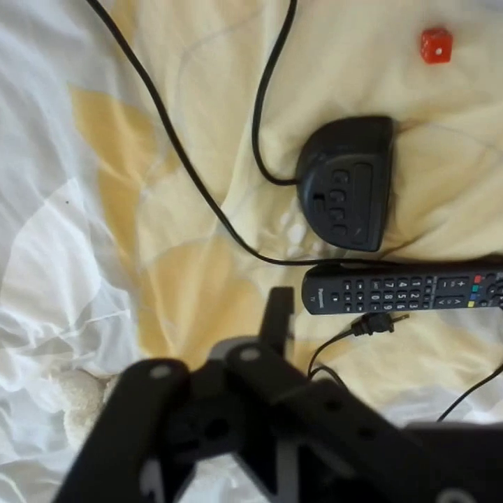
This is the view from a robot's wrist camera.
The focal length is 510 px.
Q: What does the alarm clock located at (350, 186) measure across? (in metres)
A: 0.068 metres.
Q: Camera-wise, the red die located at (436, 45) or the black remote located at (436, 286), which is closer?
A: The red die.
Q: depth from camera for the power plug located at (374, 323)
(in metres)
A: 0.450 metres.
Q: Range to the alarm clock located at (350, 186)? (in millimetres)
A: 350 millimetres.
